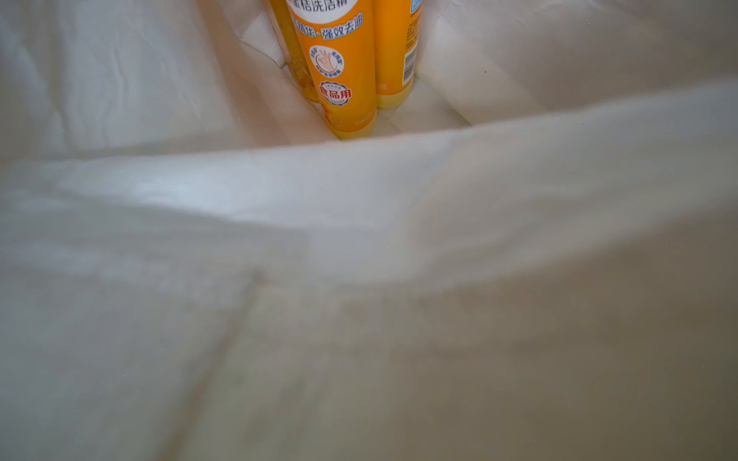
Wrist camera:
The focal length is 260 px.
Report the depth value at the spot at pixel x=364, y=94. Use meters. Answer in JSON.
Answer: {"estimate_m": 0.217}
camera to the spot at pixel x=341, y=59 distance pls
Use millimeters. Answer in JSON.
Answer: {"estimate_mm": 174}
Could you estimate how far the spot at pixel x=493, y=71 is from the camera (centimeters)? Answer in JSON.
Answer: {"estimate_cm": 20.6}
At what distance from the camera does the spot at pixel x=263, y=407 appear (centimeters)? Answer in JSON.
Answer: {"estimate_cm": 7.0}
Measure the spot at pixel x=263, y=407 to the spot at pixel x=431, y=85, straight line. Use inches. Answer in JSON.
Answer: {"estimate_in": 11.4}
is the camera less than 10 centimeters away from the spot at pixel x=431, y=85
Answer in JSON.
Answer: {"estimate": false}
